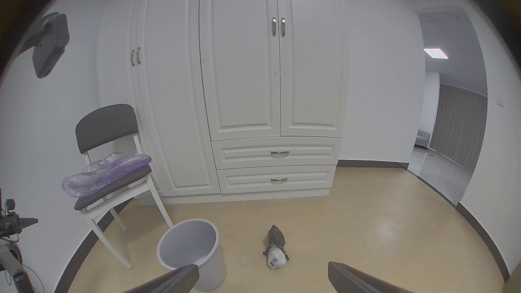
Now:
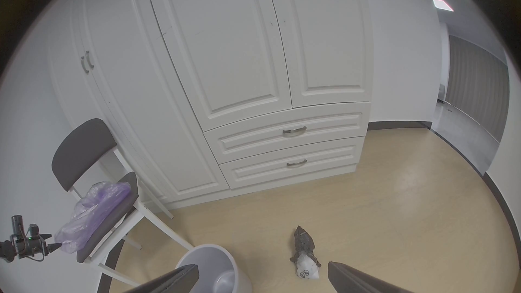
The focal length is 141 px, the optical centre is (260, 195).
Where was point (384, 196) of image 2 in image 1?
[351, 215]
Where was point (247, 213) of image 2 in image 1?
[232, 215]
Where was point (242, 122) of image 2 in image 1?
[242, 140]
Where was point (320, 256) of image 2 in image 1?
[290, 252]
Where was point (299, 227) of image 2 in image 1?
[273, 226]
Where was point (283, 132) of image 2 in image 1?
[271, 153]
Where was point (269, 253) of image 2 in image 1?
[245, 247]
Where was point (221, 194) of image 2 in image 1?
[212, 197]
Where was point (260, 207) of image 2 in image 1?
[244, 212]
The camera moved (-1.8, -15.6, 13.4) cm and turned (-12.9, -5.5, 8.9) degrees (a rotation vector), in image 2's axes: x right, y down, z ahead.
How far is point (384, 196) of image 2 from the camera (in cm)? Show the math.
Same point in image 1: (351, 215)
Lens distortion: too large to triangulate
Depth ≈ 64.3 cm
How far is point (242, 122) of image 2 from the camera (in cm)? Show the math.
Same point in image 1: (242, 140)
Lens distortion: too large to triangulate
Depth ≈ 55.4 cm
